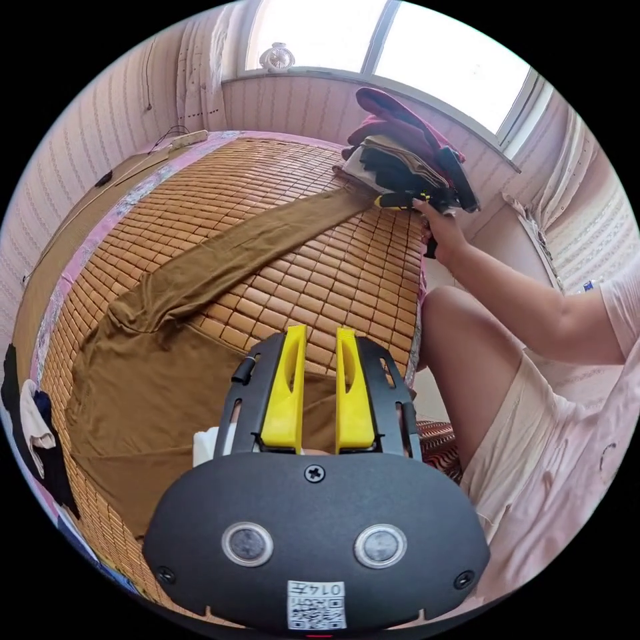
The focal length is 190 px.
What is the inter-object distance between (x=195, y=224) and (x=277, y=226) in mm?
196

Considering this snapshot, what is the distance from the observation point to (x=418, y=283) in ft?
1.155

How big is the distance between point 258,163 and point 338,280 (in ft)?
1.739

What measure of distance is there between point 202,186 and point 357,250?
485mm

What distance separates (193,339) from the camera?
0.795 feet

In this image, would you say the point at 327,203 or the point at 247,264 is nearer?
the point at 247,264

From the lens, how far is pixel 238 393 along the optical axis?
0.074 metres

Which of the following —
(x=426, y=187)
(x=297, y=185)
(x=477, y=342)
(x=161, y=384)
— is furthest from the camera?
(x=297, y=185)

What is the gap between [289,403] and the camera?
7.3 centimetres

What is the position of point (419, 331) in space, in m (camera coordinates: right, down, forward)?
(0.191, 0.010, 0.341)

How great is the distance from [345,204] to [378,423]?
1.596 ft

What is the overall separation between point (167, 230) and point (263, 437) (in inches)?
19.51

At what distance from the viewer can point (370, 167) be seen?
1.175 ft

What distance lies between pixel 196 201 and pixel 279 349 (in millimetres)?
522

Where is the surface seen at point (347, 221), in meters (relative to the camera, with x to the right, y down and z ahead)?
(0.057, -0.239, 0.385)

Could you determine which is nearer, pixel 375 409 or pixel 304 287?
pixel 375 409

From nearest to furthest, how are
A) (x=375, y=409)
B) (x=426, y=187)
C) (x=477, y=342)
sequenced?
(x=375, y=409) → (x=477, y=342) → (x=426, y=187)

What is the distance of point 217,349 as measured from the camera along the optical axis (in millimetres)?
243

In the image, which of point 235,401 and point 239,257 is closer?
point 235,401

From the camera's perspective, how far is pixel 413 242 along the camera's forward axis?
397 mm

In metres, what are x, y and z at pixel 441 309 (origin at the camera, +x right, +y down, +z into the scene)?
(0.235, -0.035, 0.326)

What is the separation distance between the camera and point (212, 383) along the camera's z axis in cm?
22.6

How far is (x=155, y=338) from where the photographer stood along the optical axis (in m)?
0.231
